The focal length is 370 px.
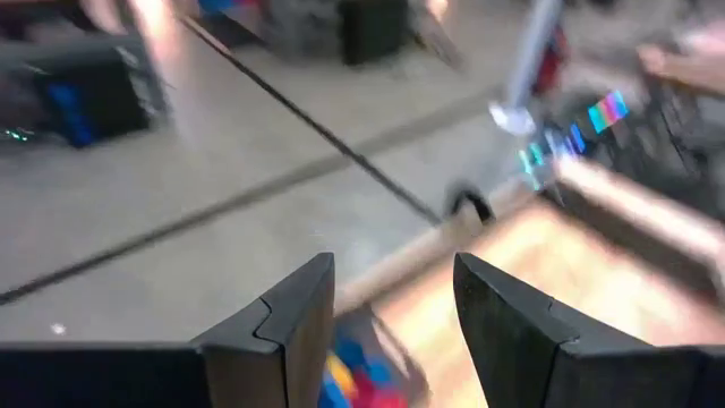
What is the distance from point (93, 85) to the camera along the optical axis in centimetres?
220.0

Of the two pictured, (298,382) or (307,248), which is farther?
(307,248)

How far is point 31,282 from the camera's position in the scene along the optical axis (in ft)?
5.150

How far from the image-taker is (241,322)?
0.064m

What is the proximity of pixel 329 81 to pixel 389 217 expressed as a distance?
1.747 metres

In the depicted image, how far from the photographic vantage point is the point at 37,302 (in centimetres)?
150.3

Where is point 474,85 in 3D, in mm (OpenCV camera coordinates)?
(946, -1051, 3168)

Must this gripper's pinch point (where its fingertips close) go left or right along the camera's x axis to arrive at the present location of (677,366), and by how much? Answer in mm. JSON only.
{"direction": "right", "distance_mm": 24}

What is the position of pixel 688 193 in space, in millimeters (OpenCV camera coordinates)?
(1720, -73, 1930)

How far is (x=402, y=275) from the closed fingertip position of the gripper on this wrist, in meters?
0.442

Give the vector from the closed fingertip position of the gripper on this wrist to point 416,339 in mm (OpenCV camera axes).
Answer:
(57, 155, 371)

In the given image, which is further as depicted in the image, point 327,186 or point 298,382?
point 327,186

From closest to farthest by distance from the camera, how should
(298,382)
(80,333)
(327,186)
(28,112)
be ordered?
(298,382) → (80,333) → (327,186) → (28,112)

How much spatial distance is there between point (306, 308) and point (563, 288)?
57.8 cm

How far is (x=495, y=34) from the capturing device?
13.774 feet

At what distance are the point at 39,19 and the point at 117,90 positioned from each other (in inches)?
24.46

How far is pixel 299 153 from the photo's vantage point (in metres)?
2.342

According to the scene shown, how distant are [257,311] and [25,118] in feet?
10.748

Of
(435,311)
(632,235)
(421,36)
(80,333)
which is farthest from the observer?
(421,36)

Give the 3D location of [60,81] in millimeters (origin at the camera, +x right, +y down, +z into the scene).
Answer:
(-1756, -727, 2095)

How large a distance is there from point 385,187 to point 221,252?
935 millimetres

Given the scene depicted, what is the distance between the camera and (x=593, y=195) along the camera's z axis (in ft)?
2.298

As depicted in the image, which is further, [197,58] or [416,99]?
[197,58]

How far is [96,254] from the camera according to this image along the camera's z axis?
1.693 metres

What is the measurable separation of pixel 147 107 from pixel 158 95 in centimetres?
15.1

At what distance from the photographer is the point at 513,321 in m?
0.073

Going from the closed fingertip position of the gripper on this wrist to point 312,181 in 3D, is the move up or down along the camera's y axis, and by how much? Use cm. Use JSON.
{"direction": "up", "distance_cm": 16.4}
